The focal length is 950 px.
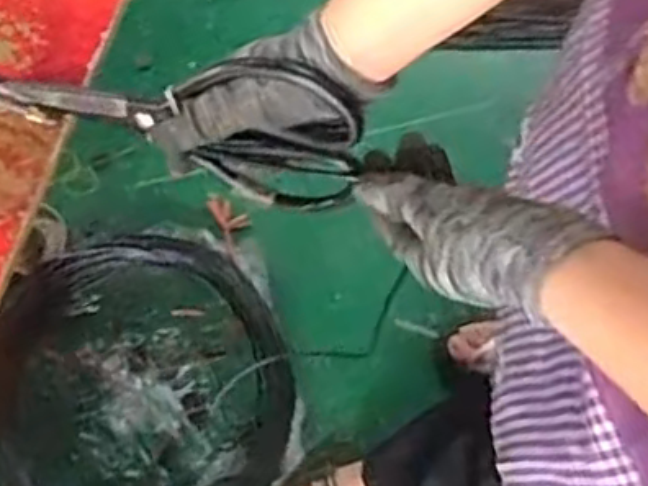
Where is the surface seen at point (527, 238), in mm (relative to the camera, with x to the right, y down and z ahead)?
(89, -4, 436)

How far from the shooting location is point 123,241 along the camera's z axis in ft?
4.144

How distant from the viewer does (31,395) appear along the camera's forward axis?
1274mm

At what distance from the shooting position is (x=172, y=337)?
51.45 inches

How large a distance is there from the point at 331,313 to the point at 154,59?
1.556 ft

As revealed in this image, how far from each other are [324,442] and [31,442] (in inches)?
15.20

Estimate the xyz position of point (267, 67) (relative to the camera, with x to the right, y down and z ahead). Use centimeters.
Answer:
(-3.0, -9.1, 48.1)

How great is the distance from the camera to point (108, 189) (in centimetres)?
132.1

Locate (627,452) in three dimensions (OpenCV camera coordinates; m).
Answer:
(0.160, 0.109, 0.542)

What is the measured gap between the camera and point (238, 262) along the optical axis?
1.315 m

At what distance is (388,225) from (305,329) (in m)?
0.806

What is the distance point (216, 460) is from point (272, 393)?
0.112 meters

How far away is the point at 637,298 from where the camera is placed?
41.0cm

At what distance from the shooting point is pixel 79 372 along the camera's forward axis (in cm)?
128.2

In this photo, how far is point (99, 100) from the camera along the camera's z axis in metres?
0.547

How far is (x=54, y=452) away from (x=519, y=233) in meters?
0.977

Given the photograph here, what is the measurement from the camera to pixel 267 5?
1.452m
